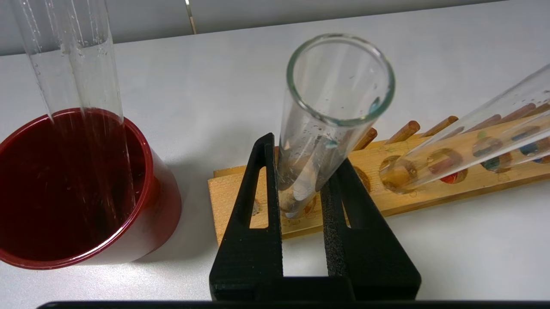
> Estimate how far from the lens the dark-red cup at (69, 193) is. Answer in millimeters. Return JSON.
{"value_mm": 176}
> How far off is pixel (27, 81) from whoever took this picture, in millimeters? Return JSON.
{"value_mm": 255}
> Could you check if pixel (429, 258) is closer to the camera than 430 millimetres? Return JSON.
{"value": true}
